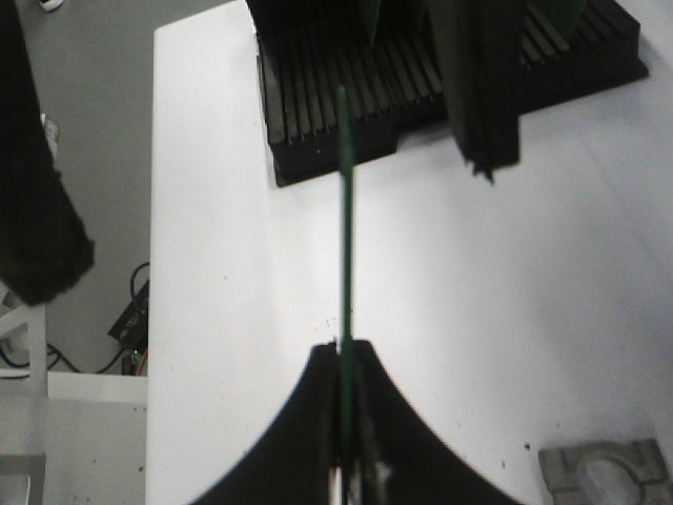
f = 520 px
- depth of point <476, 354>: 289 mm
- depth of point <633, 445>: 241 mm
- depth of point <525, 193>: 332 mm
- depth of point <375, 262>: 334 mm
- depth of point <263, 329>: 329 mm
- depth of point <390, 363>: 298 mm
